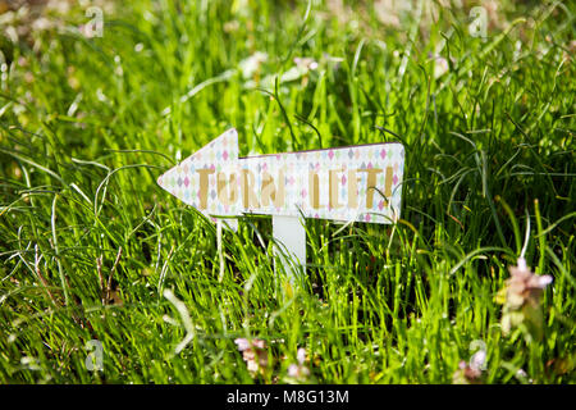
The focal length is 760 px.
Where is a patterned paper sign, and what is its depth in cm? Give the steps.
Location: (293, 182)
Endpoints: (158, 180), (401, 185)
Apparent span = √((401 − 158)² + (185 − 180)²) = 243 px
True span ≈ 14.7 cm
Depth = focal length × true span ÷ apparent span = 760 × 14.7 ÷ 243 = 46.0 cm
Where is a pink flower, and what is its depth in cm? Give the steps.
Location: (254, 354)
Endpoints: (245, 338), (263, 372)
Apparent span = √((263 − 245)² + (372 − 338)²) = 38 px
True span ≈ 2.1 cm
Depth = focal length × true span ÷ apparent span = 760 × 2.1 ÷ 38 = 42.0 cm
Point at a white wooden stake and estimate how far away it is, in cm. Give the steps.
Location: (291, 242)
Endpoints: (287, 217), (293, 282)
Apparent span = √((293 − 287)² + (282 − 217)²) = 65 px
True span ≈ 4.1 cm
Depth = focal length × true span ÷ apparent span = 760 × 4.1 ÷ 65 = 47.9 cm
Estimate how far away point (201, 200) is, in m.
0.48
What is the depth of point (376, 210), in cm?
45.1
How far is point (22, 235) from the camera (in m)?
0.53
